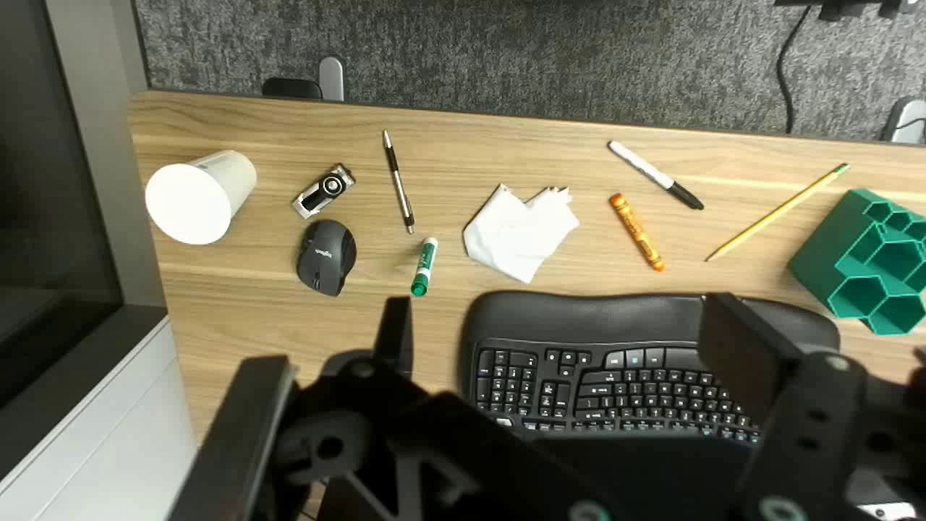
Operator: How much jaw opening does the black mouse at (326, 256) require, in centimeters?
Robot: Approximately 7.1 cm
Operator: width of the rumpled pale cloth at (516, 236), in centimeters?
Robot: Approximately 10.7 cm
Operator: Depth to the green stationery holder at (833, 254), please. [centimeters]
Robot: Approximately 60.5 cm
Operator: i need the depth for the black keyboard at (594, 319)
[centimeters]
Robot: Approximately 68.6 cm
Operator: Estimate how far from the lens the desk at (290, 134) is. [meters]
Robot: Approximately 0.622 m
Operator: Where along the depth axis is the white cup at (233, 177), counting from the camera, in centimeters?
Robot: Approximately 57.9 cm
